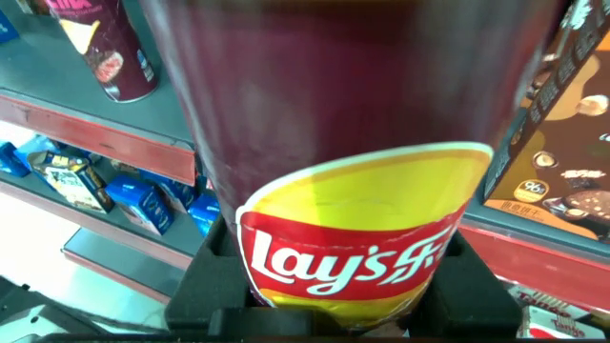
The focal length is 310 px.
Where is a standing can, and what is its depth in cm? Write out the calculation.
Pixel: (105, 48)
Endpoints: (82, 56), (130, 23)
Apparent span = √((130 − 82)² + (56 − 23)²) = 58 px
True span ≈ 6.2 cm
Depth = focal length × true span ÷ apparent span = 310 × 6.2 ÷ 58 = 33.1 cm
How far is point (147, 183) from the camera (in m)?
0.673
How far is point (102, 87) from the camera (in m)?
0.371
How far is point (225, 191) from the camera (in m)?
0.060
